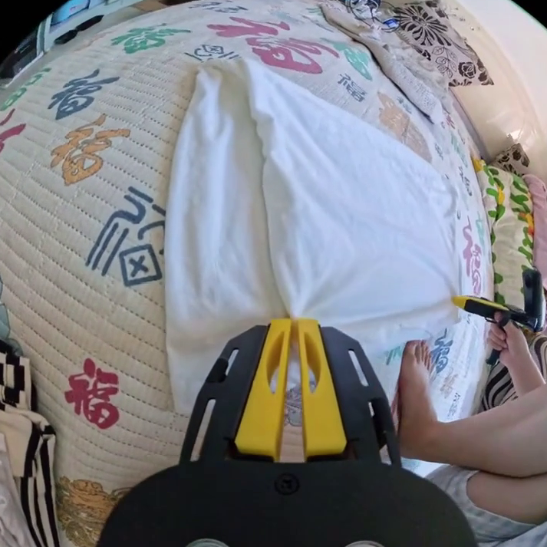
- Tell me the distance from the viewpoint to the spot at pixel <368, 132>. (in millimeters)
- 302 mm
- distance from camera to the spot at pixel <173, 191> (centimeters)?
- 16.3 cm
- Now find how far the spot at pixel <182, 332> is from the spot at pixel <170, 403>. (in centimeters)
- 6.0 cm
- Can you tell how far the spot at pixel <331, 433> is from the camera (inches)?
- 2.1 in
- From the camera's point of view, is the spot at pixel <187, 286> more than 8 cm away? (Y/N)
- Y
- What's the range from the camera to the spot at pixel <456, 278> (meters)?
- 0.366 m
